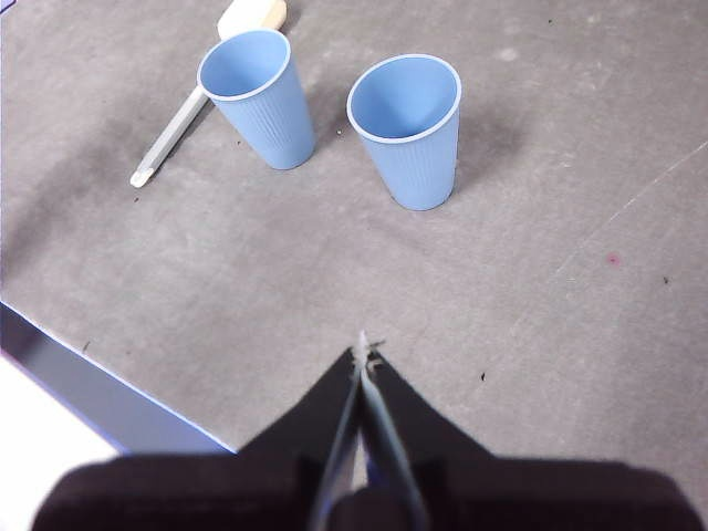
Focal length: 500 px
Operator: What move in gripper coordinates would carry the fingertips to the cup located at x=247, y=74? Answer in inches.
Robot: 4 left, 3 up, 14 forward
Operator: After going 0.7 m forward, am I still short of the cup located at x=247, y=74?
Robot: No
